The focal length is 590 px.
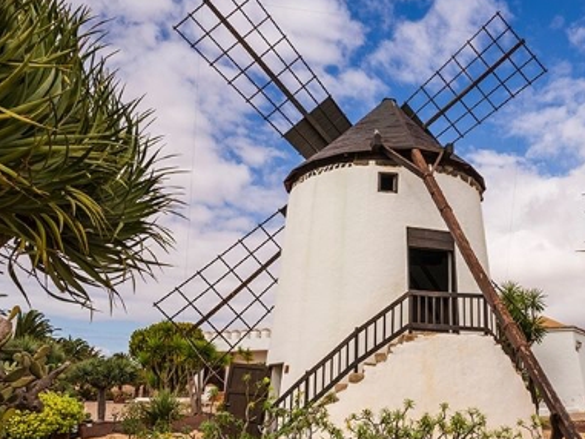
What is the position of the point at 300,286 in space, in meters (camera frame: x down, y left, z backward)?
(1.46, -0.23, -13.08)

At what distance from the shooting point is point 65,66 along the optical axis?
3.52 metres

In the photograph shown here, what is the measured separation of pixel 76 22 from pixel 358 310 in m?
8.38

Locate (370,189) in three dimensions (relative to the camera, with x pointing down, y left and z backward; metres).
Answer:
(-0.65, -1.74, -12.76)

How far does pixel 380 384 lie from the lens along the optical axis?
10.4 metres

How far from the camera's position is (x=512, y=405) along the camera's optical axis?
10.6 metres

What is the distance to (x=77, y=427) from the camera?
47.8 ft

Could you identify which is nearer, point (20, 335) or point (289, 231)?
point (289, 231)

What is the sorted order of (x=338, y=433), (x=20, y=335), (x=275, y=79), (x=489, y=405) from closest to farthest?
(x=338, y=433), (x=489, y=405), (x=275, y=79), (x=20, y=335)

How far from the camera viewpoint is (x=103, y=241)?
5.37m

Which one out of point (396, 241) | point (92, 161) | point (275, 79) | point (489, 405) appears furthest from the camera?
point (275, 79)

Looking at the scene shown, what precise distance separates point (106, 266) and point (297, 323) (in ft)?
25.4

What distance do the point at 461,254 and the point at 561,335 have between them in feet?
47.7

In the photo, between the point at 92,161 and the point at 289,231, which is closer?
the point at 92,161

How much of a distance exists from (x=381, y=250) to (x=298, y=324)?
2.37 metres

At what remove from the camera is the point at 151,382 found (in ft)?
64.7

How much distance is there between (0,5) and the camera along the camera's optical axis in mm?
3713

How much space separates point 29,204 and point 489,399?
9069 millimetres

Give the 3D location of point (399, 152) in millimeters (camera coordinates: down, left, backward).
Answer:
(-1501, -2458, -13133)

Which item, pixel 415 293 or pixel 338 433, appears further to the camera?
pixel 415 293

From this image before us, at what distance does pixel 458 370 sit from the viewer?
10551 mm

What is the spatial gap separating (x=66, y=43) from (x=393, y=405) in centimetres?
803

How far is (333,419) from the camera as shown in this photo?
10458mm
